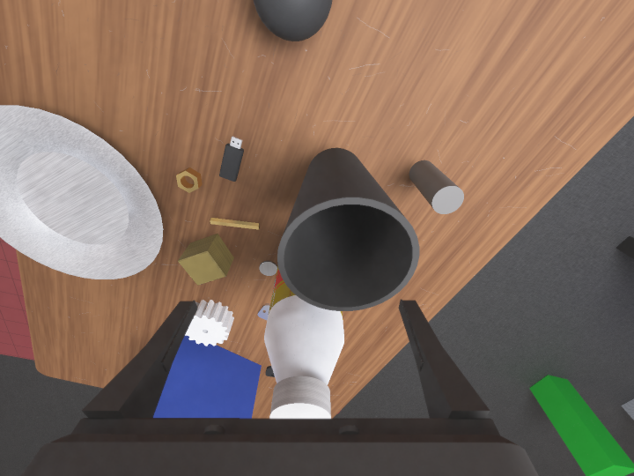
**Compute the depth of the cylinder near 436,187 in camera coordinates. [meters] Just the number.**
0.176

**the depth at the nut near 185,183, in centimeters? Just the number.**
22.1

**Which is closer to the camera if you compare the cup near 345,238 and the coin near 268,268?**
cup

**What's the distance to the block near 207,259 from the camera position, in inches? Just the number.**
9.1

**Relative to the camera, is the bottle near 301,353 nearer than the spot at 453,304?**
yep

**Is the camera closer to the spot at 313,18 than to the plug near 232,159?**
yep

